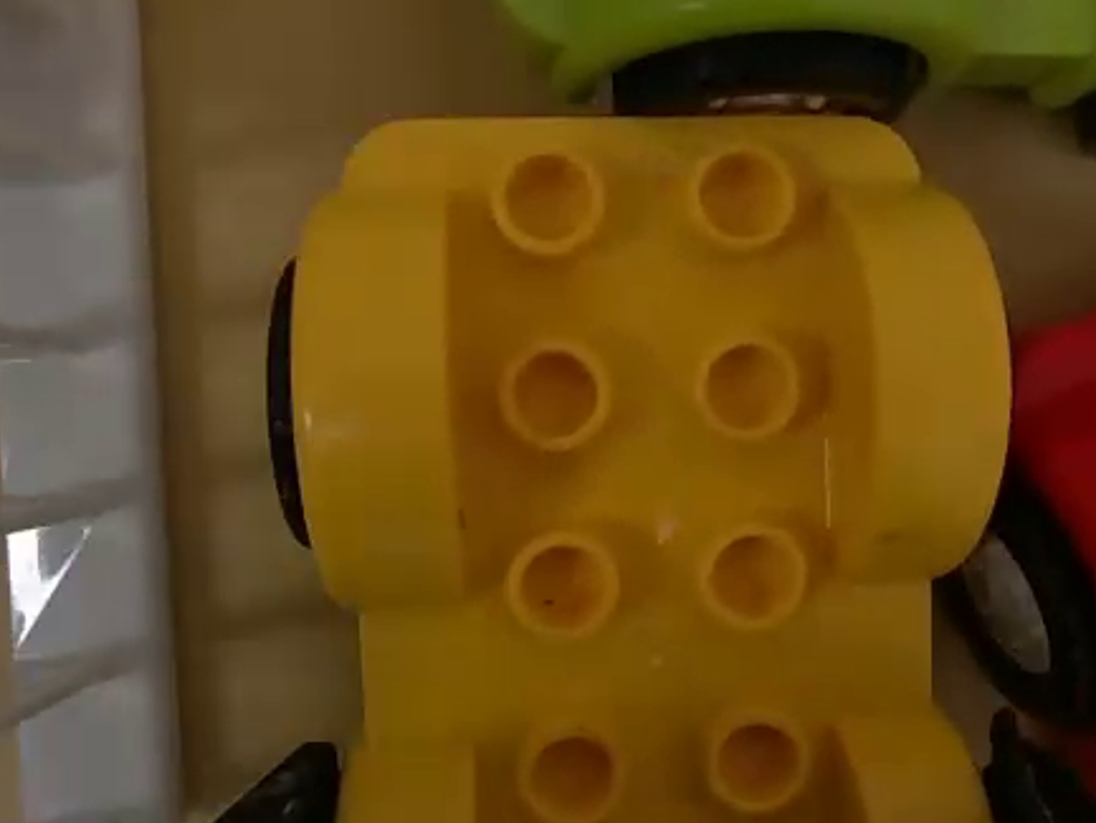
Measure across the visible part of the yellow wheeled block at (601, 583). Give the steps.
Real span ~ 4.5 cm
Endpoints: (327, 586), (924, 580)
Span in the image = sqrt((924 - 327)**2 + (586 - 580)**2) = 597 px
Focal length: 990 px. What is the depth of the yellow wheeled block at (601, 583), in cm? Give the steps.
Depth = focal length * real span / span in the image = 990 * 4.5 / 597 = 7.5 cm
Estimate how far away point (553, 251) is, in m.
0.072
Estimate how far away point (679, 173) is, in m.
0.075
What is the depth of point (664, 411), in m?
0.075
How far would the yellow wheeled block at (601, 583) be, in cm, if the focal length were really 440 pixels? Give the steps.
Depth = focal length * real span / span in the image = 440 * 4.5 / 597 = 3.3 cm
